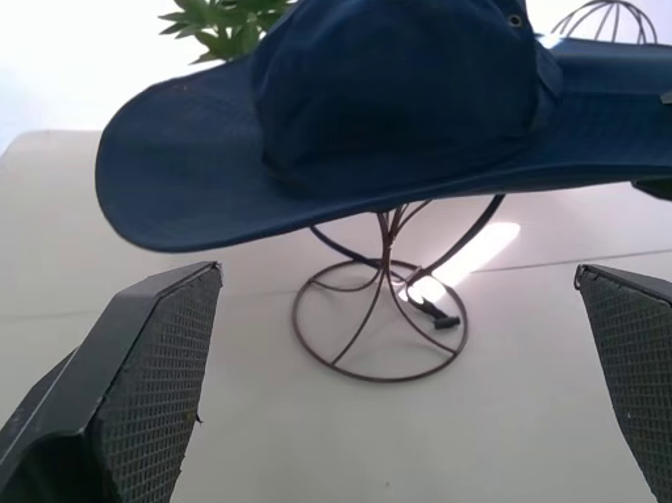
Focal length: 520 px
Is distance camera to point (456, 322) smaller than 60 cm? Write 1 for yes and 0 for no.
1
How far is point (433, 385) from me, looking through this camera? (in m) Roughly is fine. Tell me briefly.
From the lens, point (433, 385) is about 0.39 m away.
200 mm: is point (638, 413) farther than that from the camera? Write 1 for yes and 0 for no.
0
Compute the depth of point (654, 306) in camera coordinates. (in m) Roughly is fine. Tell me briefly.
From the lens, point (654, 306) is about 0.08 m away.
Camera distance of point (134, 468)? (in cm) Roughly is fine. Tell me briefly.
Along the camera's viewing axis, point (134, 468) is 7 cm out.
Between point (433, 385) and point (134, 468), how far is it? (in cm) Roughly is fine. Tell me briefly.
Measured in 3D, the distance from point (134, 468) to point (433, 385) is 34 cm.
